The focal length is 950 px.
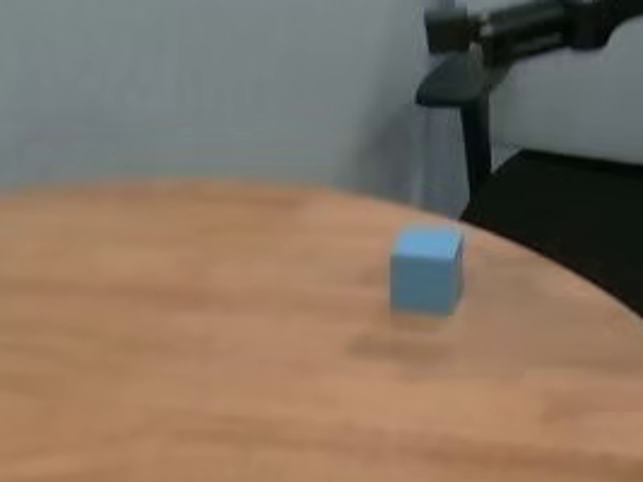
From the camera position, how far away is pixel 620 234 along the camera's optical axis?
1.212 m

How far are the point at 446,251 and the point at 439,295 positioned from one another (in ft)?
0.069

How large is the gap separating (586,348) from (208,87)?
62.1cm

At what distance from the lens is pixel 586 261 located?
1.157 m

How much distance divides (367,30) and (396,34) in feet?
0.300

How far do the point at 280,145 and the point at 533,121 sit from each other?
1.592 ft

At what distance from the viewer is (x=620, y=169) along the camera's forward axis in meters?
1.391

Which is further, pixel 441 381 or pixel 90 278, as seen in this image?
pixel 90 278

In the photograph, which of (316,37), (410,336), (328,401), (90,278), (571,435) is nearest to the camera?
(571,435)

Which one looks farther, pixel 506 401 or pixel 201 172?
pixel 201 172

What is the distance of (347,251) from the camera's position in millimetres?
508

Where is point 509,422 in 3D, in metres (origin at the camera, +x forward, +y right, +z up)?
(0.370, 0.075, -0.072)

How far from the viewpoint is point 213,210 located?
22.22 inches

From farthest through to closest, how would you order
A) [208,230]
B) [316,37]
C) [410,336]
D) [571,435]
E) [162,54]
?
[316,37] → [162,54] → [208,230] → [410,336] → [571,435]

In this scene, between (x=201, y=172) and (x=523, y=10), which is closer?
(x=523, y=10)

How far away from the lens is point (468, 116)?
131.9 cm

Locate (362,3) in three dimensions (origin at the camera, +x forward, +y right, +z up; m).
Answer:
(1.224, 0.051, 0.288)

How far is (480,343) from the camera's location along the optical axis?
1.391ft

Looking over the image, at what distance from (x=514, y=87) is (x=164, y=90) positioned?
674 mm

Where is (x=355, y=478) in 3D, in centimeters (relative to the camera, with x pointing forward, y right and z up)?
(34.6, 1.3, -8.9)

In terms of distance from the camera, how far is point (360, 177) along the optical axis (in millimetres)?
1311

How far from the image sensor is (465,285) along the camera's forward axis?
47.0 centimetres

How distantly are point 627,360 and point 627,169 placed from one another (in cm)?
104.2
